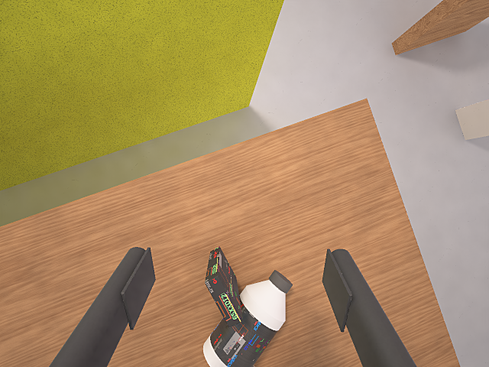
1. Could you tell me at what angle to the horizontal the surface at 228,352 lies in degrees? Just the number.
23
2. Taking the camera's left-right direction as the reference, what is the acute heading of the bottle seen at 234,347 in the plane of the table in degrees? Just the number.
53
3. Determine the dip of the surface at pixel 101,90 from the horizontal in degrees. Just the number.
90
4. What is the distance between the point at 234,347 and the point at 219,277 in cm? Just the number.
11.7
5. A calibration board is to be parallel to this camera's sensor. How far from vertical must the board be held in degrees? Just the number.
85
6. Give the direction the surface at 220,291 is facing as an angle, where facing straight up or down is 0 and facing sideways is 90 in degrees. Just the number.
1
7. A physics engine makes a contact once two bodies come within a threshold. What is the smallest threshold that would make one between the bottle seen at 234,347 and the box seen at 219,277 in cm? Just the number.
1.1
